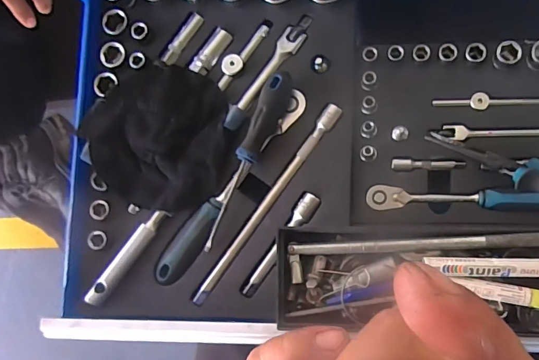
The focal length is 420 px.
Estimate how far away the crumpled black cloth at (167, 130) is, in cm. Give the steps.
Edge pixels: (79, 135), (235, 135)
True size ≈ 16.6 cm
Size in pixels = 235 - 79 = 156 px
Distance from the camera = focal length · true size / size in pixels = 420 · 16.6 / 156 = 44.7 cm
